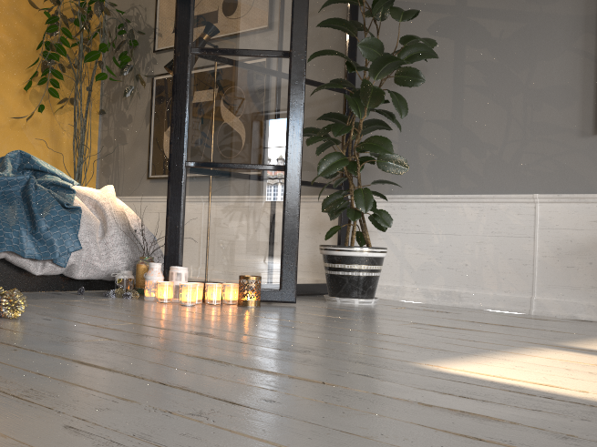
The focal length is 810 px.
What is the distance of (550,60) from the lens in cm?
410

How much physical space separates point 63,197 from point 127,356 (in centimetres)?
222

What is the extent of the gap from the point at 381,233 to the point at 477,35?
1.22 meters

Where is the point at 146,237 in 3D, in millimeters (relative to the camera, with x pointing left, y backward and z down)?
(824, -4320, 74)

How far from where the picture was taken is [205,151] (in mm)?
3876

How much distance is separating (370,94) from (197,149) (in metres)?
0.87

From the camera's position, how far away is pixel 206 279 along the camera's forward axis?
387 cm

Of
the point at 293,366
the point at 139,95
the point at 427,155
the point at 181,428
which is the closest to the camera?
the point at 181,428

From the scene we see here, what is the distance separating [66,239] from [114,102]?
2.98 metres

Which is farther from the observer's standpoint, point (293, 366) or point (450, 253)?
point (450, 253)

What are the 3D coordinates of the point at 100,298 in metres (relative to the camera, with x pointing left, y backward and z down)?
(0.93, -3.75, 0.35)

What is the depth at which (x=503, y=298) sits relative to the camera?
4200 millimetres

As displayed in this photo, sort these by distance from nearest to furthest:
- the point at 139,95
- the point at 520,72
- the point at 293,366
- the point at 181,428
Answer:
1. the point at 181,428
2. the point at 293,366
3. the point at 520,72
4. the point at 139,95

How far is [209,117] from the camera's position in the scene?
3880mm

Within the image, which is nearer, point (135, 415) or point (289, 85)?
point (135, 415)

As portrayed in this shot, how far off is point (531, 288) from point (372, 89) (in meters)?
1.29

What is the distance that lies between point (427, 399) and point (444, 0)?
3279 millimetres

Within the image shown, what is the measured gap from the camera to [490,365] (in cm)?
225

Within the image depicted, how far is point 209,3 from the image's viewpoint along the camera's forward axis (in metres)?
3.89

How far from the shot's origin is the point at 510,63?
4245 mm

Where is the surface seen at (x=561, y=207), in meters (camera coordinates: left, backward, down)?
(-1.28, -4.03, -0.08)

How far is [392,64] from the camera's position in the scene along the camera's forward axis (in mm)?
3864

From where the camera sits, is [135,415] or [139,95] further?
[139,95]
